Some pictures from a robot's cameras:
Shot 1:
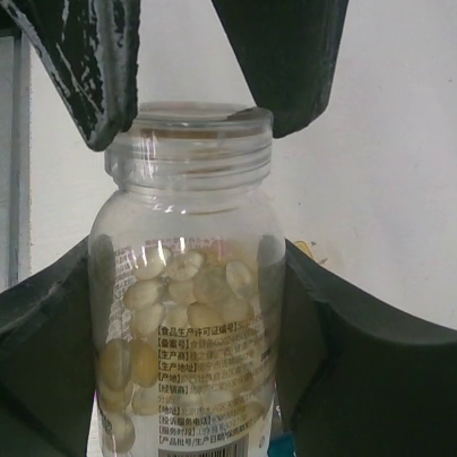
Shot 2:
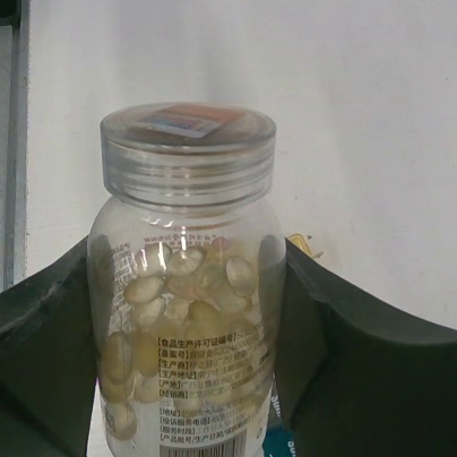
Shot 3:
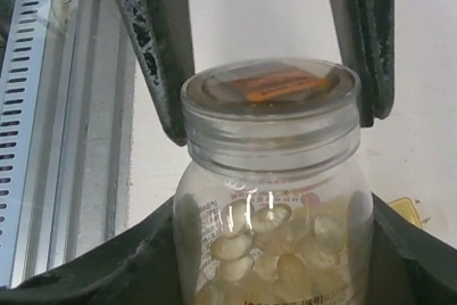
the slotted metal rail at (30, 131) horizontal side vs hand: left
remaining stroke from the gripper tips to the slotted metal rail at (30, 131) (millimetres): 173
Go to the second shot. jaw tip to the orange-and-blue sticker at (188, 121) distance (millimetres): 65
